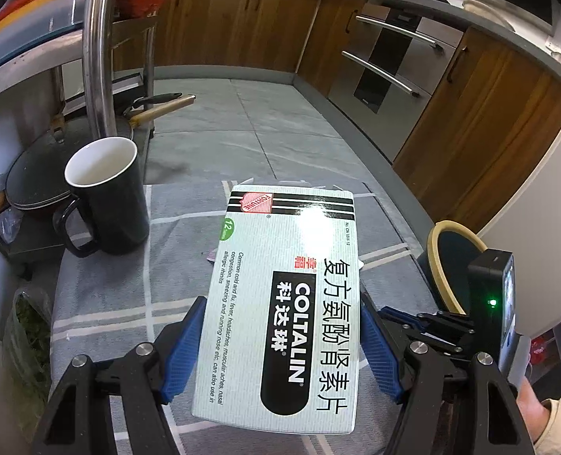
* **the spot at (224, 159) observed depth:** 806 mm.
* **depth reading for the spot at (432, 102):** 625 mm.
* **Coltalin medicine box position in the image:** (281, 298)
